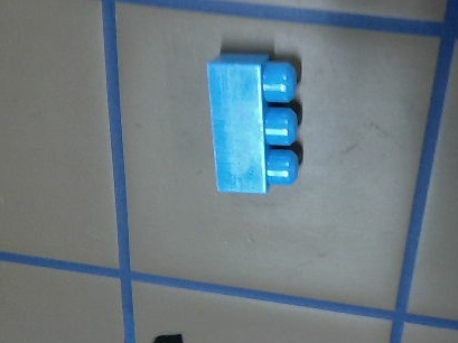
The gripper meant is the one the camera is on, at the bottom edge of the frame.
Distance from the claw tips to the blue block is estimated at 0.217 meters.
